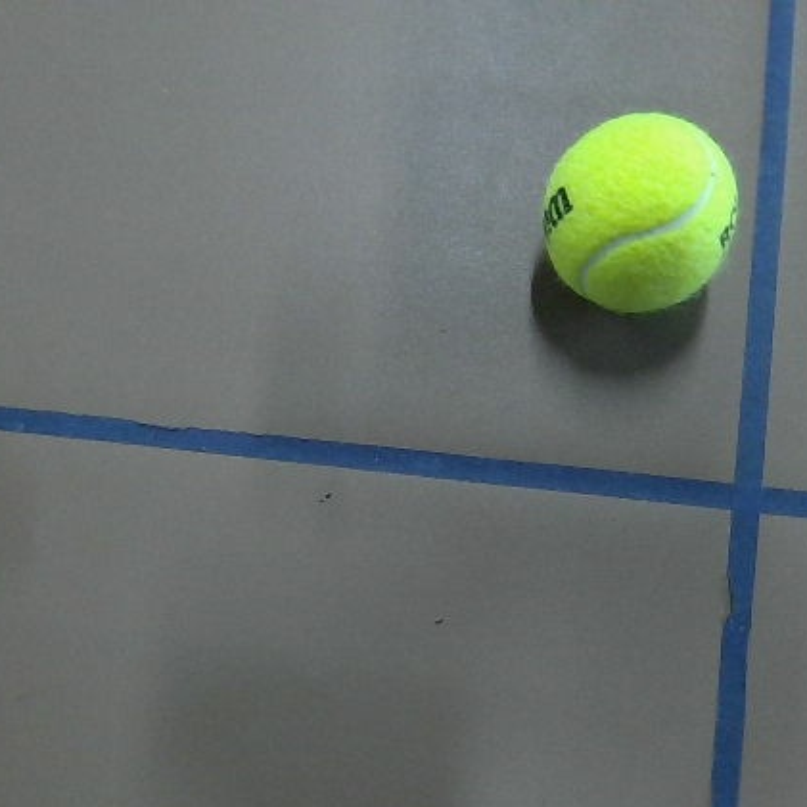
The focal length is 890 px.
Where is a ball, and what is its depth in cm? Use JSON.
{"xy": [639, 200], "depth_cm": 28.8}
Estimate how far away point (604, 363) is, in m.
0.346
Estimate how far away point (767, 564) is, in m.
0.331
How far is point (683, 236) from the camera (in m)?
0.289
